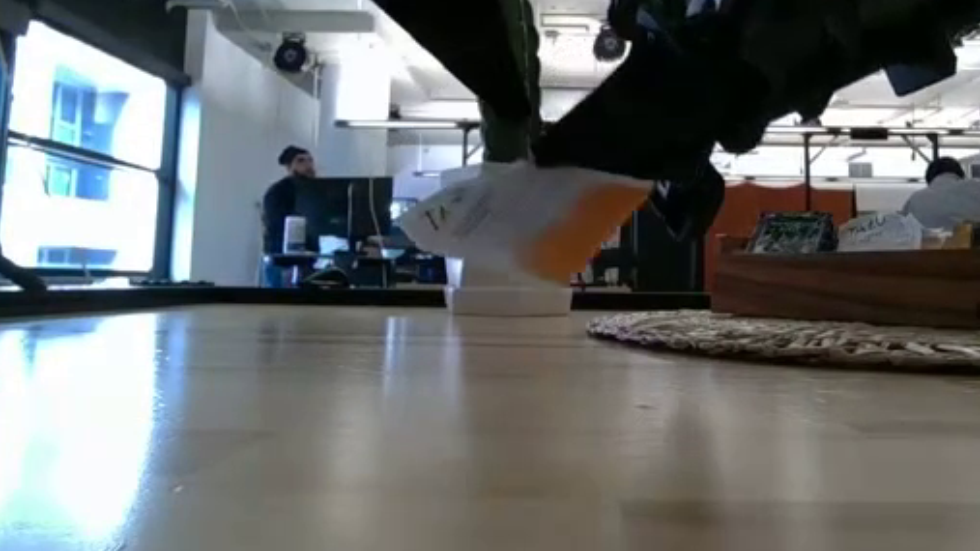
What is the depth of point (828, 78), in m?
0.289
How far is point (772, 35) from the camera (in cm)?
27.1
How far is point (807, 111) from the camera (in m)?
0.309
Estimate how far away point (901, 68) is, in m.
0.330
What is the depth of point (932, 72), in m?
0.315
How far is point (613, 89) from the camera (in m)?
0.268
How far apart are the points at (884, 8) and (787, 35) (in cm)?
5.5
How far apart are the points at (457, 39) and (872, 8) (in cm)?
18.8
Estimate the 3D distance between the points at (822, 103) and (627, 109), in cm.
10.9
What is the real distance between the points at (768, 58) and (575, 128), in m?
0.087
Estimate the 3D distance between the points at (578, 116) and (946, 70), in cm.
18.8
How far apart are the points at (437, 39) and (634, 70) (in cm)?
8.3
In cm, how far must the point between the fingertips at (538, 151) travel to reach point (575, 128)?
1.8
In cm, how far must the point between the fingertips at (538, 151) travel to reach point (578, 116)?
2.2
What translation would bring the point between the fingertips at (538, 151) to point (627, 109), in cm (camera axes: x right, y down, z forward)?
3.7, -1.7, -0.4
